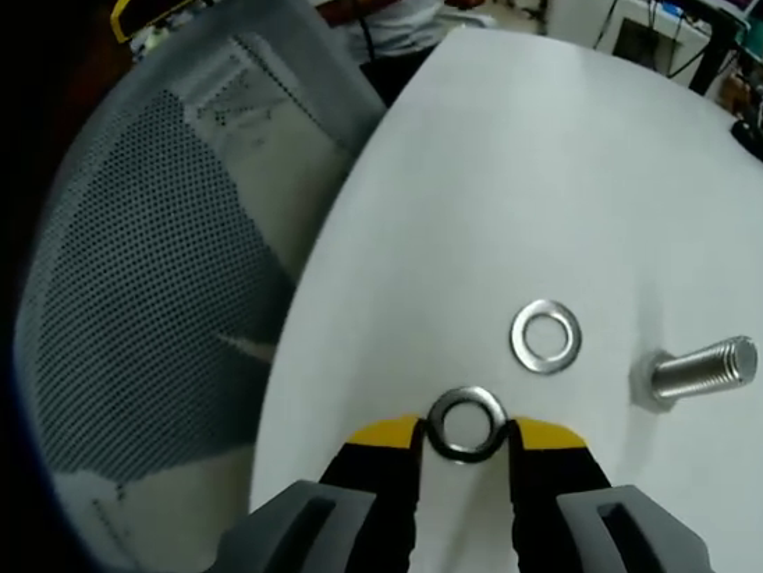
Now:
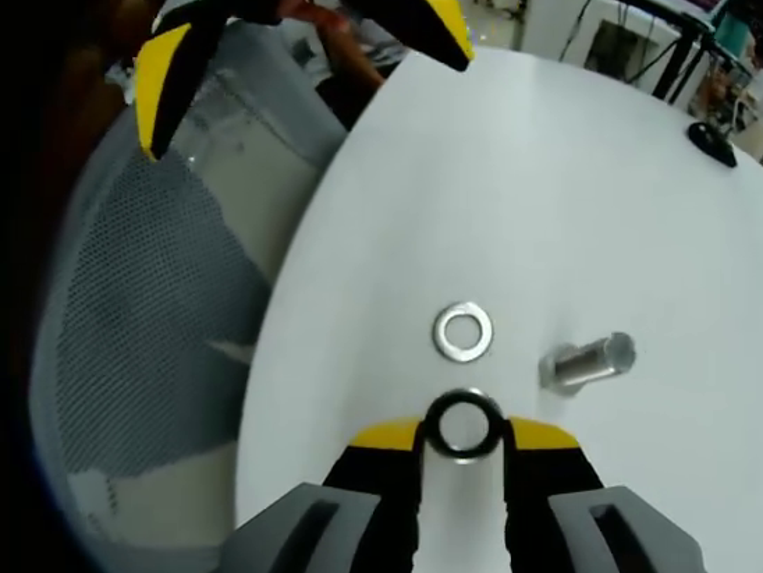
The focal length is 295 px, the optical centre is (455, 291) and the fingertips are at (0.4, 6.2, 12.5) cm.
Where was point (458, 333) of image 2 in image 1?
[541, 339]
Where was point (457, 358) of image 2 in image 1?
[535, 367]
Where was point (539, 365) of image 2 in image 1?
[630, 375]
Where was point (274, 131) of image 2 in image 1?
[305, 108]
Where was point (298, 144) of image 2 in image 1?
[330, 123]
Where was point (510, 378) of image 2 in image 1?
[598, 391]
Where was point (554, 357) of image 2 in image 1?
[649, 366]
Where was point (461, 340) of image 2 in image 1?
[544, 347]
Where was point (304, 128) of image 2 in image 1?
[337, 104]
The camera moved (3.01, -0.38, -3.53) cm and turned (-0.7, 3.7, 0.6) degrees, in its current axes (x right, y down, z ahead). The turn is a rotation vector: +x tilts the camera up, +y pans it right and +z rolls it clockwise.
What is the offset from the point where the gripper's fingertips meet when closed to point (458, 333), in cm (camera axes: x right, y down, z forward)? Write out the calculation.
In image 1: (541, 339)
Lens distortion: small
With the camera's turn undone = (541, 339) rotated by (0.7, -3.7, -0.6) degrees = (521, 334)
Disparity in x = 521 − 458 = 63 px
Pixels from centre = 521 − 455 = 66 px
Depth = (focal length × move right − pixels from centre × move ahead) / disparity = (295 × 3.01 − 66 × (-3.53)) / 63 = (887.95 − (-232.98)) / 63 = 1120.93 / 63 = 17.8 cm
Right of the camera = (x − centre x) × depth / focal length = (458 − 455) × 17.8 / 295 = 0.2 cm
Down from the camera = (y − centre y) × depth / focal length = (333 − 291) × 17.8 / 295 = 2.5 cm
From the fingertips = (right, down, depth) − fingertips = (0.2, 2.5, 17.8) − (0.4, 6.2, 12.5) = (-0.2, -3.7, 5.3) cm
Between the fingers? no
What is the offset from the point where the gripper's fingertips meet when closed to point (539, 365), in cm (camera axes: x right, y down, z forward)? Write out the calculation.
In image 1: (630, 375)
Lens distortion: too large to triangulate
Depth by eye ≈ 16.8 cm
Right of the camera ≈ 5.0 cm
Down from the camera ≈ 4.5 cm
From the fingertips = (right, down, depth) − fingertips = (5.0, 4.5, 16.8) − (0.4, 6.2, 12.5) = (4.6, -1.7, 4.3) cm
Between the fingers? no
